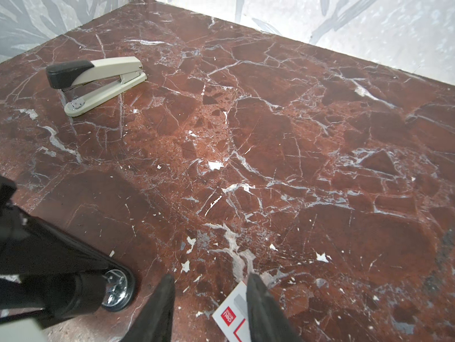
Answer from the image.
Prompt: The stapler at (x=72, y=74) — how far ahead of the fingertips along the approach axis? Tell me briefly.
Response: 26.5 cm ahead.

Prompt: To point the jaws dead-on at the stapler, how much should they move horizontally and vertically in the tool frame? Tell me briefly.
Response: Approximately 20.4 cm to the left and 8.1 cm up.

